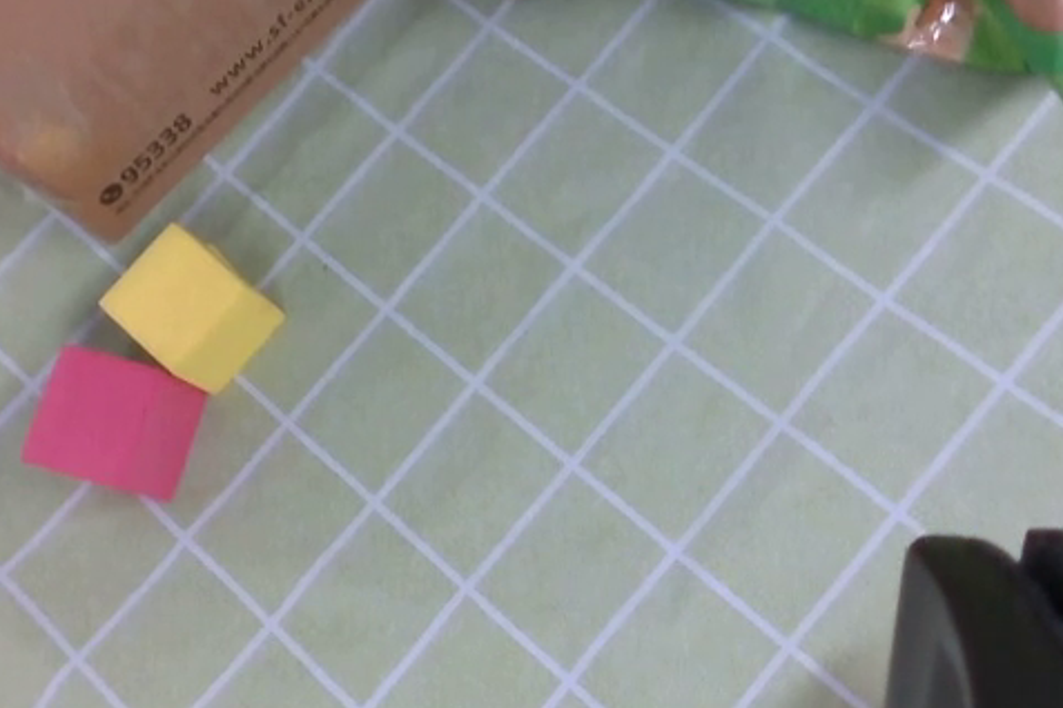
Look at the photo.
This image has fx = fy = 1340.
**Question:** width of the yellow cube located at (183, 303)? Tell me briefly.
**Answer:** Maybe 1.8 inches.

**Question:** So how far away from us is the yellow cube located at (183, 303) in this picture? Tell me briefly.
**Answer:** Approximately 16.2 inches.

